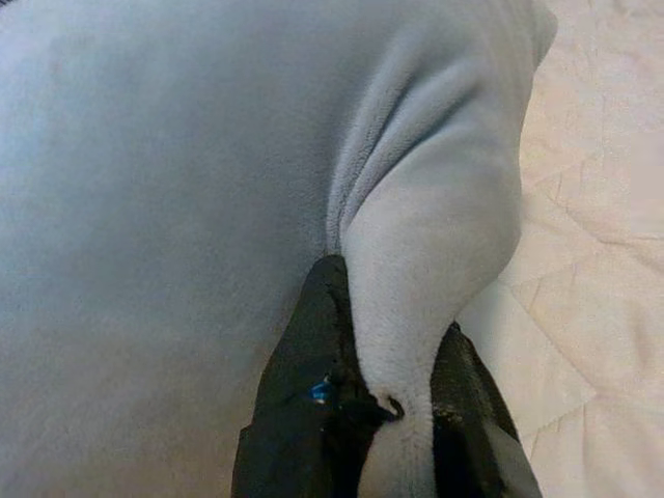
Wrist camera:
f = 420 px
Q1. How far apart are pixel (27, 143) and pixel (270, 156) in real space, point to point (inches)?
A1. Roughly 2.0 in

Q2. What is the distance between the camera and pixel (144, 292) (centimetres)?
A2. Roughly 8.5 cm

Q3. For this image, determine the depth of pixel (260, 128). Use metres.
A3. Roughly 0.094 m

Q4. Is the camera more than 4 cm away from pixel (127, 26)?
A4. Yes

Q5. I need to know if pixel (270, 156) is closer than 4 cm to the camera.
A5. No

